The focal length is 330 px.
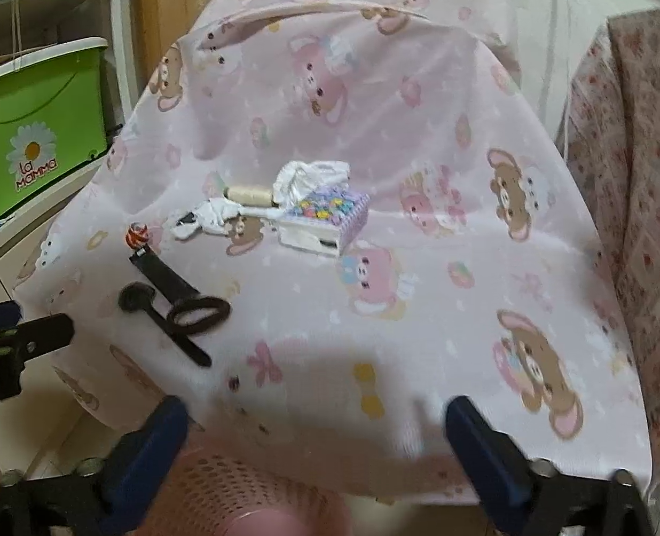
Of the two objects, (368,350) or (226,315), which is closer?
(368,350)

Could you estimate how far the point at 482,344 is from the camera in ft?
0.591

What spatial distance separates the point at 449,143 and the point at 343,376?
0.755 ft

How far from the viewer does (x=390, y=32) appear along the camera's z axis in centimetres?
22.1

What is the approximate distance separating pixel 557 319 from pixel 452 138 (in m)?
0.180

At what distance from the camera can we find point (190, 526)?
1.050ft

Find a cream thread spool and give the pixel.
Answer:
(251,194)

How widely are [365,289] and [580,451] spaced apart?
17.3 centimetres

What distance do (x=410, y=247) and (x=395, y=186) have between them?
0.228 ft

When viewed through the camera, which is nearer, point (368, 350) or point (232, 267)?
point (368, 350)

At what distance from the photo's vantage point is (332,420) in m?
0.144

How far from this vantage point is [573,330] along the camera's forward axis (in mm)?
187

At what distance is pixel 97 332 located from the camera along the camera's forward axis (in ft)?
0.614

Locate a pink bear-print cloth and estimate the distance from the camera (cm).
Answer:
(424,288), 22.5 cm

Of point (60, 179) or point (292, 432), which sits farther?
point (60, 179)

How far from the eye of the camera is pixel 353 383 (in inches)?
6.30

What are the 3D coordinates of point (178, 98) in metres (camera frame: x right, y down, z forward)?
(-0.169, -0.200, 0.311)

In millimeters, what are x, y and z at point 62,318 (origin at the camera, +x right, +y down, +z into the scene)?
(-150, 24, 137)

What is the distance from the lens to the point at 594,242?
0.265m
